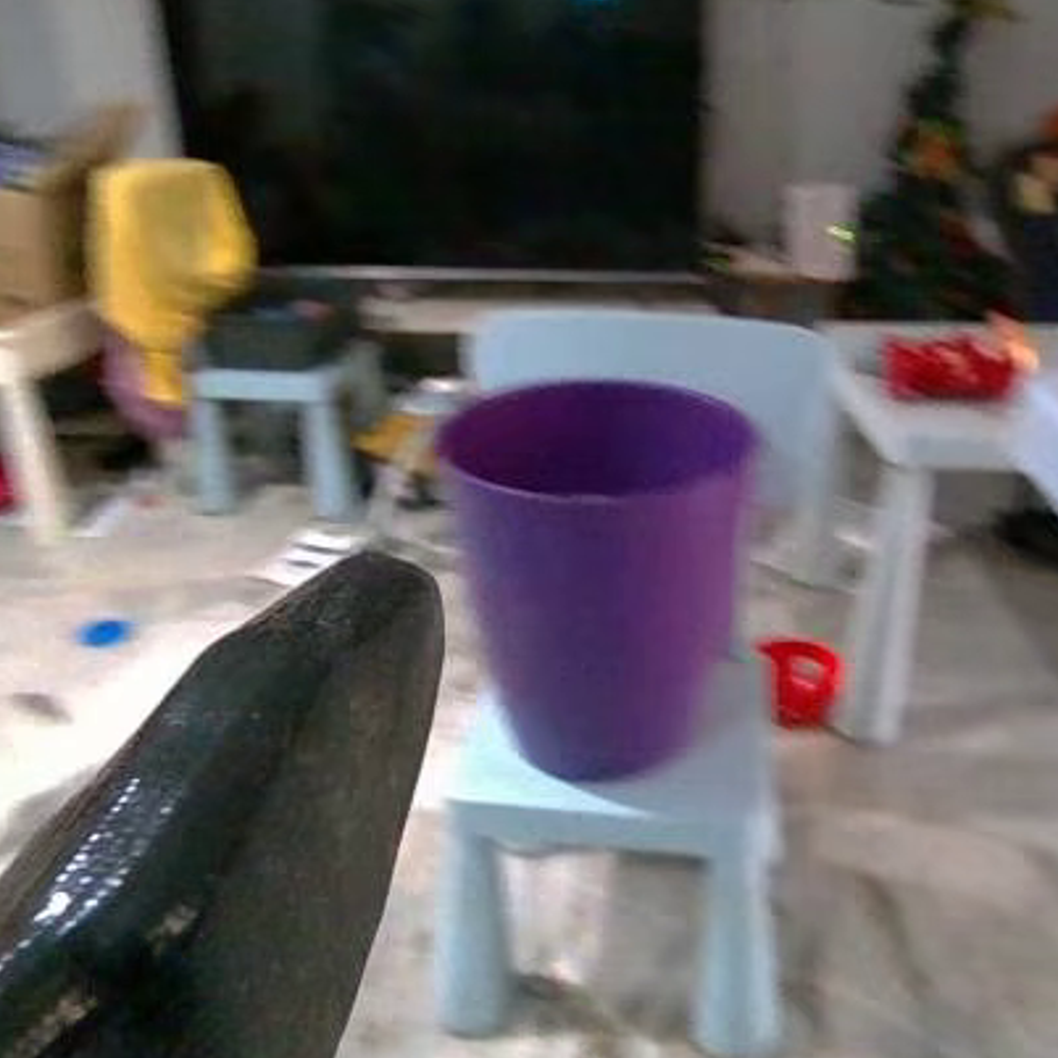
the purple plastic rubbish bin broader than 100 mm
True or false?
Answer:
true
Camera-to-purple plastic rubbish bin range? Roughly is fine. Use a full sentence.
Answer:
The range from the camera to the purple plastic rubbish bin is 840 mm.
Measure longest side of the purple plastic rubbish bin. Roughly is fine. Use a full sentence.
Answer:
The longest measurement of the purple plastic rubbish bin is around 355 mm.
